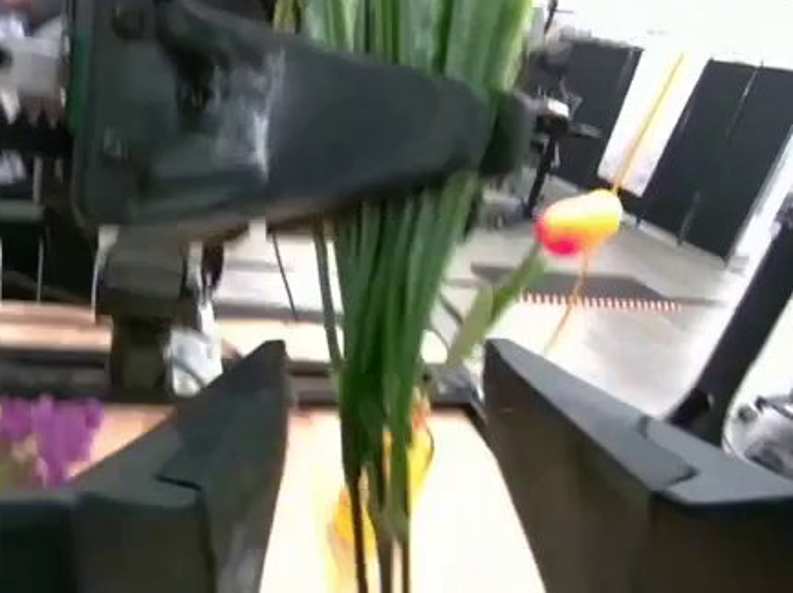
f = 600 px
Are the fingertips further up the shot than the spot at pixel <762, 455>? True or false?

true

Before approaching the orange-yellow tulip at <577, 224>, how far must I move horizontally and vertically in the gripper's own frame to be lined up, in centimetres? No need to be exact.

right 13 cm, down 4 cm

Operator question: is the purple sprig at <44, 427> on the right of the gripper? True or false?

false

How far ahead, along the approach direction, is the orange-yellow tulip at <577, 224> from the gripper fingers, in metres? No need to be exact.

0.22 m

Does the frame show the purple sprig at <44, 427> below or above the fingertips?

below

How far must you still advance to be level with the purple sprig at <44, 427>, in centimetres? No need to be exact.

29 cm

